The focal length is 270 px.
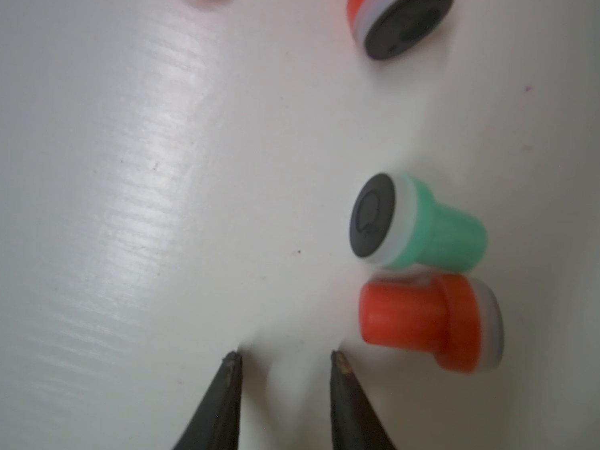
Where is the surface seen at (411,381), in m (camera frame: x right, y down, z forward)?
(0.041, 0.053, 0.102)

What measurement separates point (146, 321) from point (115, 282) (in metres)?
0.017

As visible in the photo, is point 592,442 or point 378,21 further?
point 592,442

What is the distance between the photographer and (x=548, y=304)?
0.326 feet

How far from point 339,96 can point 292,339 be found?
7.9 centimetres

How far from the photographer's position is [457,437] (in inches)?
4.19

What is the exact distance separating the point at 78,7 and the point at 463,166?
0.423ft

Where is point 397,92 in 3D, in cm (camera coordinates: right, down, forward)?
(3.1, -3.9, 8.5)

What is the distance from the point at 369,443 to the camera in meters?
0.064

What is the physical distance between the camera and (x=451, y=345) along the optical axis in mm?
78

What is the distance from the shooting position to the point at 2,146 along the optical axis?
0.081 metres

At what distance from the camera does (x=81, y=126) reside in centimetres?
8.2

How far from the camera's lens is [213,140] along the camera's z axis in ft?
0.278

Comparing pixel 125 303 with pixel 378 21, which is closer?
pixel 378 21

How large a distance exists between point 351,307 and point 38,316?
0.111 meters

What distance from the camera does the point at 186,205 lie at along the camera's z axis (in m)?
0.088

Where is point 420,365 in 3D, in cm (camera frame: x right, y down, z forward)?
(4.3, 4.7, 10.1)

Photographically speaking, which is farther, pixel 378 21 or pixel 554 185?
pixel 554 185

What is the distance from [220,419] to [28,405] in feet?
0.280

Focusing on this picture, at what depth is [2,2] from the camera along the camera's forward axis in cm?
7.5

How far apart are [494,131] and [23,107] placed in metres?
0.151
